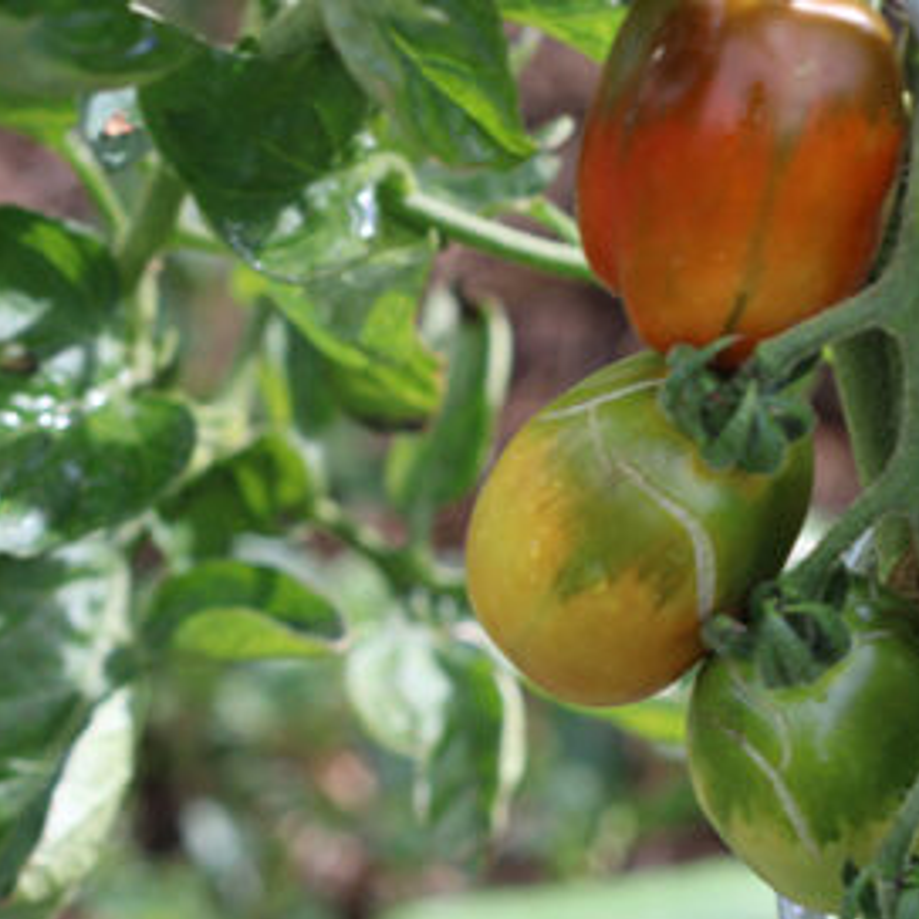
The estimated depth of the tomato leaf at pixel (275, 157) from the camera is 38.5 cm.
In this image, the depth of the ripening tomato at pixel (619, 538) is roughly 33.9 cm.
The range from the camera to the spot at pixel (194, 146) is 38.4 cm.
In the real scene, the ripening tomato at pixel (619, 538) and the tomato leaf at pixel (275, 157) are separated by 8.1 cm, point to point.
The distance from the camera to the spot at pixel (76, 846) comes out to 46.0 cm.
